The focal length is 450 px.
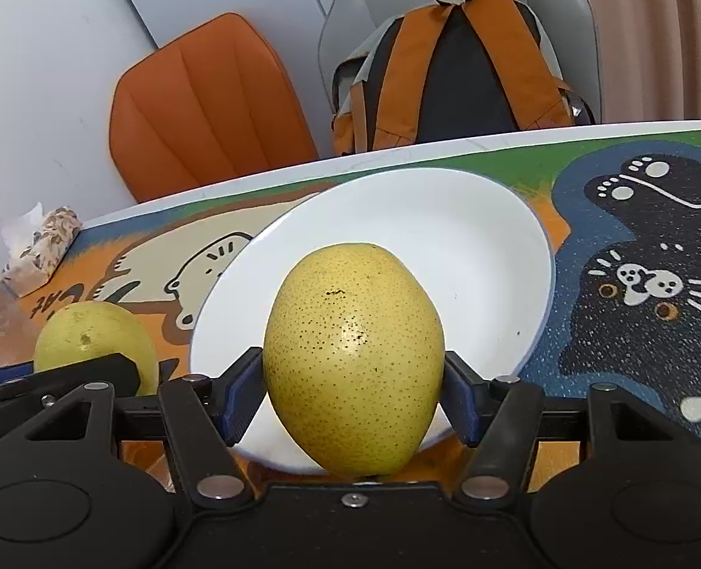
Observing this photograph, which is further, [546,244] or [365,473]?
[546,244]

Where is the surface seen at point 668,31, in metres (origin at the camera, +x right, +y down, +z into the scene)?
(0.961, -0.736, 0.934)

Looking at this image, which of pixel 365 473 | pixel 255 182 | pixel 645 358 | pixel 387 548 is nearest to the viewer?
pixel 387 548

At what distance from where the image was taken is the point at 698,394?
6.04 inches

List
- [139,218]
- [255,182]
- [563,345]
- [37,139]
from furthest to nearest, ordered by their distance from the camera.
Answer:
1. [37,139]
2. [139,218]
3. [255,182]
4. [563,345]

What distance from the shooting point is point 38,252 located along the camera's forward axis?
53.8cm

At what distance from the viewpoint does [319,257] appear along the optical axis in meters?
0.13

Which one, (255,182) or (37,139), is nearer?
(255,182)

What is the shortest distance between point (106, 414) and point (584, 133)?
362 millimetres

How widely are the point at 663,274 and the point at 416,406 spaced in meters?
0.18

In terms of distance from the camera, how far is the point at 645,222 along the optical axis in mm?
230

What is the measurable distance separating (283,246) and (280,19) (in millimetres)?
829

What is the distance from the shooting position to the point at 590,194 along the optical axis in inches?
10.46

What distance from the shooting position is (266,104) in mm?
922

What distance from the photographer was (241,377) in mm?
115

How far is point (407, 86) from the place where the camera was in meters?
0.57

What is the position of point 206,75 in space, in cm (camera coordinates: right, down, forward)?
(-33.9, -48.1, 92.8)

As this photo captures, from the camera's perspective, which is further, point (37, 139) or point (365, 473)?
point (37, 139)

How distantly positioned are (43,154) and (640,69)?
1.68m

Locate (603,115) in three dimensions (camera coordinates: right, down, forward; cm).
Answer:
(35.7, -23.2, 52.7)

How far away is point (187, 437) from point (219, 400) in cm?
2.9

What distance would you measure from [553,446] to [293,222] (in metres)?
0.22

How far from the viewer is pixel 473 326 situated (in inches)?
8.93
